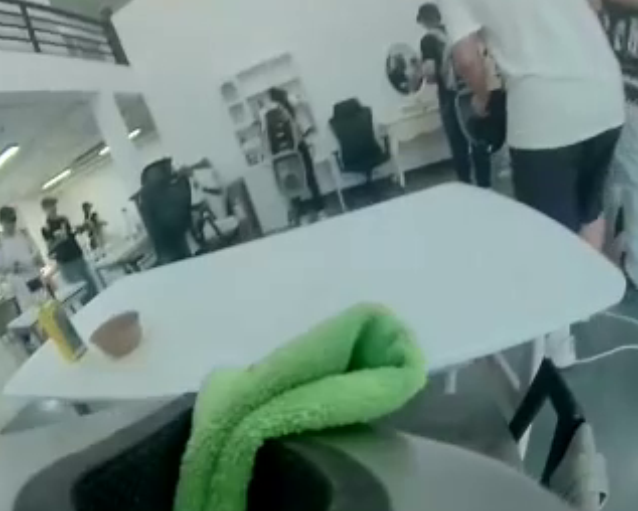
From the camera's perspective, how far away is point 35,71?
165.6 cm

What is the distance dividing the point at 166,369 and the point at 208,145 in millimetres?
3341

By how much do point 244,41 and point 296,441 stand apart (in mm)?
3709

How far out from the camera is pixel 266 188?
3399 millimetres

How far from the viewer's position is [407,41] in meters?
3.010

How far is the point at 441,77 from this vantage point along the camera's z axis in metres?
2.190

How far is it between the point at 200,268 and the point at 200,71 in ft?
10.263

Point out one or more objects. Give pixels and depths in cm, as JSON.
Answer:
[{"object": "cloth", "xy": [272, 421], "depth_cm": 7.7}]

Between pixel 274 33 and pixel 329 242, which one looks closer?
pixel 329 242

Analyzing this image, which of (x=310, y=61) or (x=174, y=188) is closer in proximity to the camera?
(x=174, y=188)

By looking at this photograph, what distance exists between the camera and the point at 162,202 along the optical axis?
1675 mm

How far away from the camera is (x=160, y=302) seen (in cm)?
66.3

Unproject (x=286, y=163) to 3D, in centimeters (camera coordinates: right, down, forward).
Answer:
(-32.0, -100.5, 327.4)

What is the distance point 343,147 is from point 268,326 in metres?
3.136

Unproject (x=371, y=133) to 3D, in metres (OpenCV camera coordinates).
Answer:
(0.609, -1.293, 3.277)

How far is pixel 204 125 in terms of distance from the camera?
315.3cm

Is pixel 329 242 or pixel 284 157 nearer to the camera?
pixel 329 242

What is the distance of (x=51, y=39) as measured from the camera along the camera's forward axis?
1.931 m
